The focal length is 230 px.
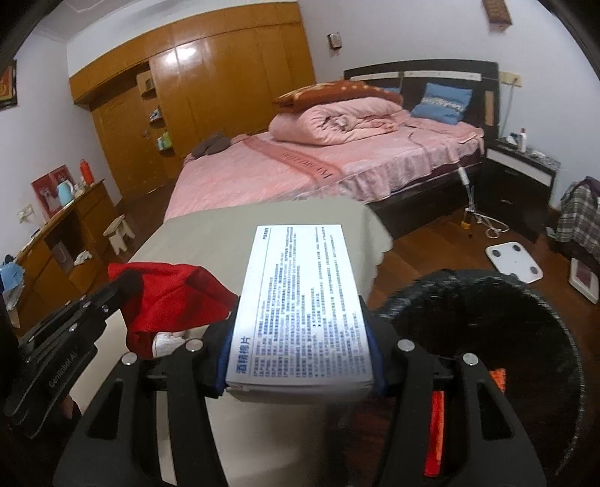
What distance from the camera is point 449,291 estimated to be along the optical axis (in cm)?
22.5

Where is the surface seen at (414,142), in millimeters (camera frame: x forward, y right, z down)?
(1017, 601, -546)

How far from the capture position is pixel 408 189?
3.308 feet

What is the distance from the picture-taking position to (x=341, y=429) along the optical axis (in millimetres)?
136

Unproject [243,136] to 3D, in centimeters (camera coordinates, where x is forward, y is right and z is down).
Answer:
(191.4, -53.5, -101.9)

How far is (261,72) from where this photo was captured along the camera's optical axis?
8.337ft

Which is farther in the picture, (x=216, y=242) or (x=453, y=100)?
(x=453, y=100)

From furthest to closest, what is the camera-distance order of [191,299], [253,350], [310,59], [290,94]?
[310,59]
[290,94]
[191,299]
[253,350]

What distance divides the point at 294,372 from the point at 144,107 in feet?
12.446

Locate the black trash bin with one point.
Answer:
[525, 337]

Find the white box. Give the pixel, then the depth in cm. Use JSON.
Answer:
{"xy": [300, 299], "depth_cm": 10.0}

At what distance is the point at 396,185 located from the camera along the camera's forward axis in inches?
38.14

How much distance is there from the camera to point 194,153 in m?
1.747

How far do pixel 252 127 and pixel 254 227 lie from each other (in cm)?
303.9

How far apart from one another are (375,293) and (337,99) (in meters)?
0.981

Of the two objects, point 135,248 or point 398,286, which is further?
point 135,248

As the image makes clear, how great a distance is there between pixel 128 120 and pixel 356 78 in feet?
11.007

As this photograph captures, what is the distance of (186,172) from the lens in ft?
4.578

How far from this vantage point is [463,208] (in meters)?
1.197
